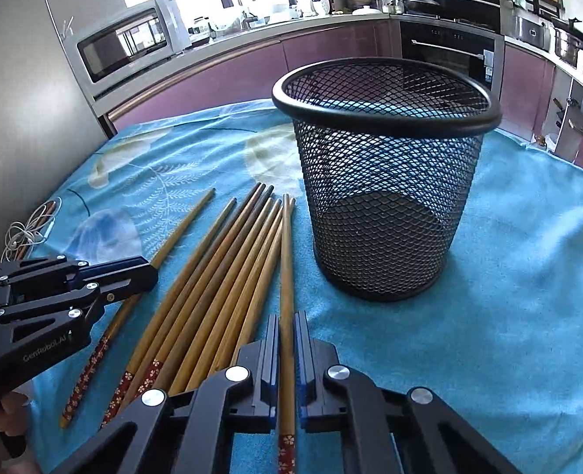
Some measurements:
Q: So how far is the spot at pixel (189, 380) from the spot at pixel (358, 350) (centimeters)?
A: approximately 8.6 centimeters
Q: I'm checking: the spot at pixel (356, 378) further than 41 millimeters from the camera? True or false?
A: true
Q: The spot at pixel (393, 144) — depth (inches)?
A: approximately 2.8 inches
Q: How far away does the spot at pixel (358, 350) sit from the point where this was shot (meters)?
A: approximately 0.117 meters
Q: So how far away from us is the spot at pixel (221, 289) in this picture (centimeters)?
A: approximately 14.8 centimeters
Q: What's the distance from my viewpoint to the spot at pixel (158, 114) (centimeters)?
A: approximately 63.2 centimeters
